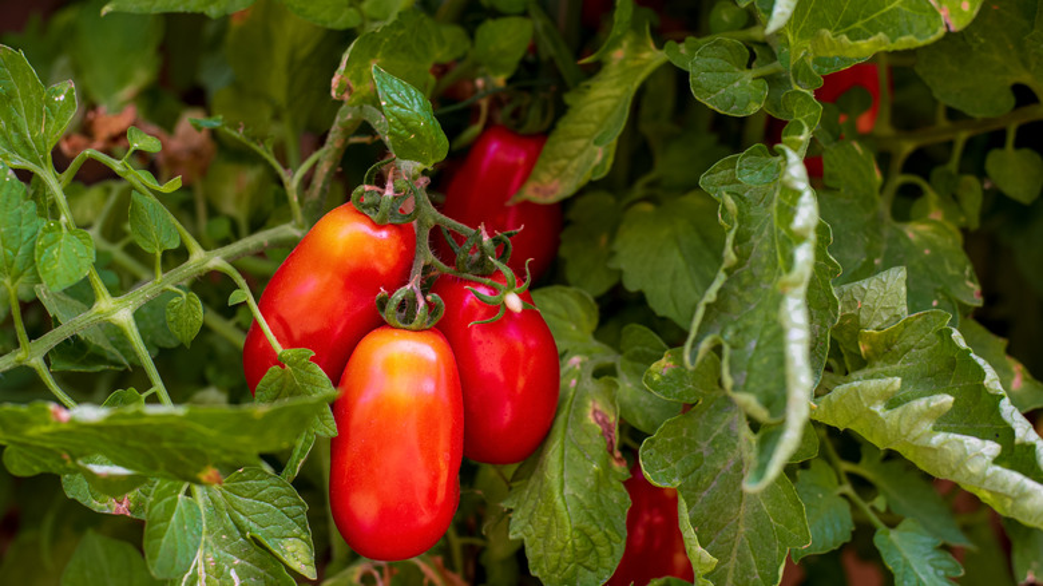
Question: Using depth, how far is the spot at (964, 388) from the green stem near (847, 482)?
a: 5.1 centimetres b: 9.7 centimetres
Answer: b

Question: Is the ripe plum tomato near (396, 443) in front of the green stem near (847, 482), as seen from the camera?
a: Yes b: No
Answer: a

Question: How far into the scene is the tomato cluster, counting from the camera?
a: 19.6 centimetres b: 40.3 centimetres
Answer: b

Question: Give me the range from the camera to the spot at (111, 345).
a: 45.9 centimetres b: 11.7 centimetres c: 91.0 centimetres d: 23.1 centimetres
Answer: a

